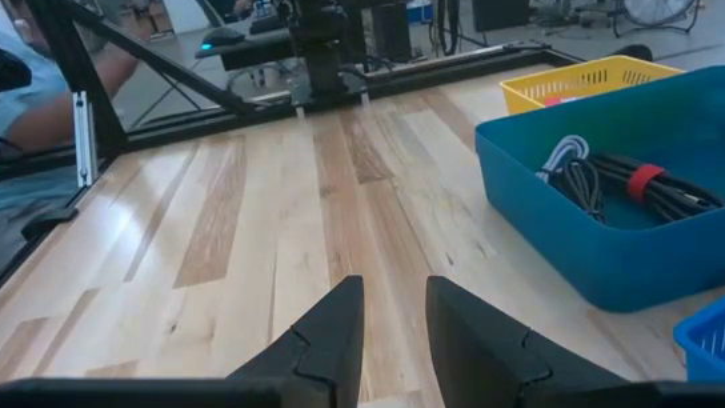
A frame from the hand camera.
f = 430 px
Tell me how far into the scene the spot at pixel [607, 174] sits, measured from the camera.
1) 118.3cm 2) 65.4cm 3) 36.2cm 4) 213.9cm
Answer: 3)
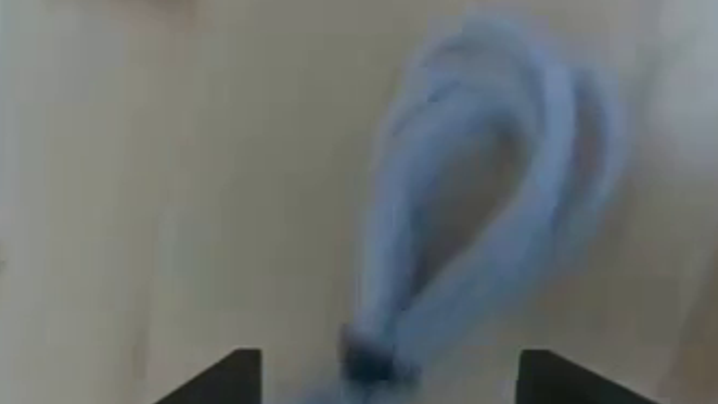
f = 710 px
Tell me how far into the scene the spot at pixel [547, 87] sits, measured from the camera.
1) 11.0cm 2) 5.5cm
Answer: 1)
